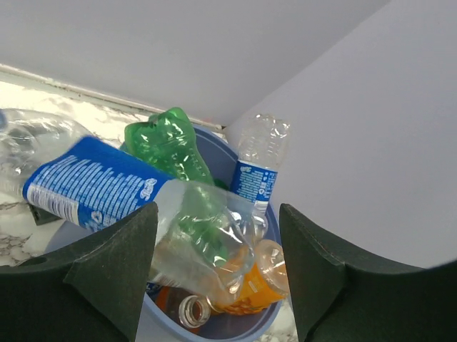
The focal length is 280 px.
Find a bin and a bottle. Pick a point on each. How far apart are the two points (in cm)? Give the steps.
Bin: pixel (156, 327), depth ≈ 22.2 cm
Bottle: pixel (262, 146), depth ≈ 34.2 cm
Offset across the image ≈ 18.5 cm
Depth offset = 34.2 − 22.2 = 12.0 cm
Total distance = √(offset across the image² + depth offset²) = √(18.5² + 12.0²) = 22.1 cm
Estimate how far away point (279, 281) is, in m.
0.28
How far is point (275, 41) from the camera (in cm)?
69.6
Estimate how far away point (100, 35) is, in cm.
52.1
